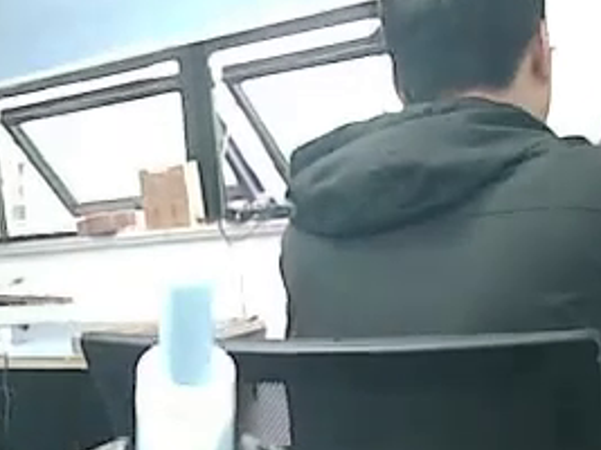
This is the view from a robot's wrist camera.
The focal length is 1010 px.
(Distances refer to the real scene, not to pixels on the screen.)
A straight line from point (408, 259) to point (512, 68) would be 24 cm long.
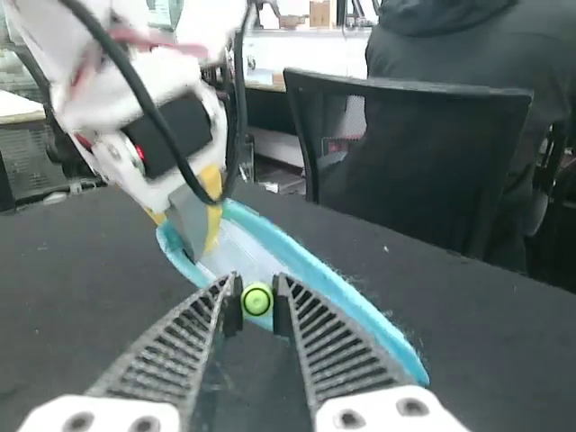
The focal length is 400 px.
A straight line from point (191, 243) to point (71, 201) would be 43 cm long.
